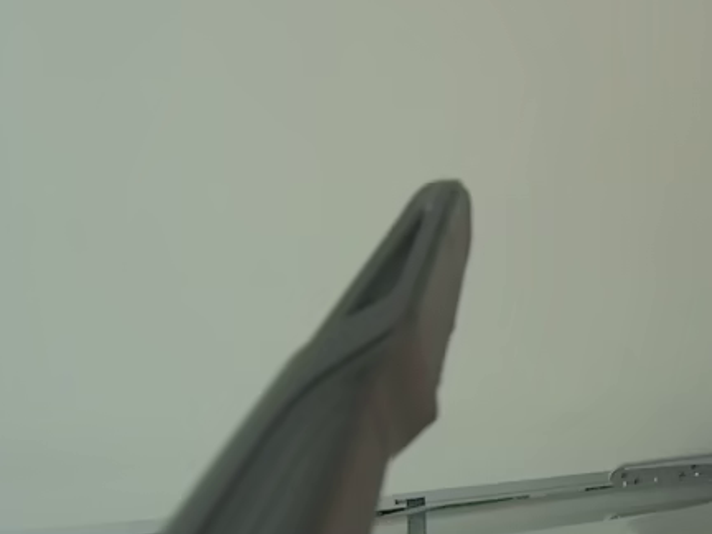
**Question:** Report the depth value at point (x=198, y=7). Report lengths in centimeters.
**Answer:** It's roughly 70.9 centimeters from the lens.

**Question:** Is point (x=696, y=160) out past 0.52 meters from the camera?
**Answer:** yes

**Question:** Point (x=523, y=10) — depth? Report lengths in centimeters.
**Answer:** About 68.8 centimeters from the camera.

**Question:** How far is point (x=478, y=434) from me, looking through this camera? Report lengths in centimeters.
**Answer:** About 98.5 centimeters from the camera.

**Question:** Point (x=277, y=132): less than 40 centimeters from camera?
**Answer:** no

